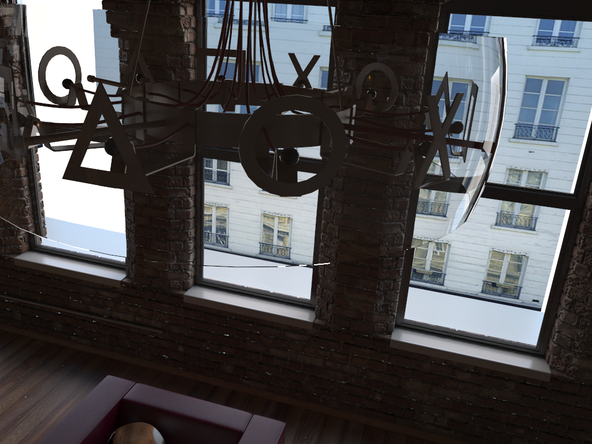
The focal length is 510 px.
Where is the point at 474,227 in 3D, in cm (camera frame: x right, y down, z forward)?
(108, 18, 310)

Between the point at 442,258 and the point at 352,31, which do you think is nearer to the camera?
the point at 352,31

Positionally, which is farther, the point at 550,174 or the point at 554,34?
the point at 550,174

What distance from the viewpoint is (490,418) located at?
326 cm

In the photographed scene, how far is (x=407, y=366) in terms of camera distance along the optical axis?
10.8ft

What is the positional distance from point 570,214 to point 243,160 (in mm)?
2933

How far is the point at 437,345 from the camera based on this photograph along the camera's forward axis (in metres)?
3.24

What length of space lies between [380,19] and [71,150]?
8.14 ft

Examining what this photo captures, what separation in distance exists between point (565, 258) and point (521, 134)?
78 centimetres

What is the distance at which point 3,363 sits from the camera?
385cm

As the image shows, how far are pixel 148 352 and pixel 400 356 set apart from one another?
191cm

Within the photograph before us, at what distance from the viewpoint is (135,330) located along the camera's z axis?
3.87 metres

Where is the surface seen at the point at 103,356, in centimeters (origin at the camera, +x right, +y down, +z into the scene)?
(-151, 124, 401)

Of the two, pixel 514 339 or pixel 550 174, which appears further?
pixel 514 339

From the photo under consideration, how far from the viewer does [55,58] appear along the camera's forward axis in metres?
0.47

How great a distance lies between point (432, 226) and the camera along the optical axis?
0.60 metres

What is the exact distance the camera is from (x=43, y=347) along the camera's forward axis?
406 cm

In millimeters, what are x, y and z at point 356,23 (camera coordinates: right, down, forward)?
(326, -932, 2739)

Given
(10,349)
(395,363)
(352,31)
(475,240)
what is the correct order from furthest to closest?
(10,349)
(395,363)
(475,240)
(352,31)

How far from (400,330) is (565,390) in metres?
1.01

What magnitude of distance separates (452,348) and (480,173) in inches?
113

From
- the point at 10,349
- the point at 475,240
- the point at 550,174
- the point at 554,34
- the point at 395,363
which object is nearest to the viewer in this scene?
the point at 554,34

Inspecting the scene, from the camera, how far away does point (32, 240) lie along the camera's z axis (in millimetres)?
4109
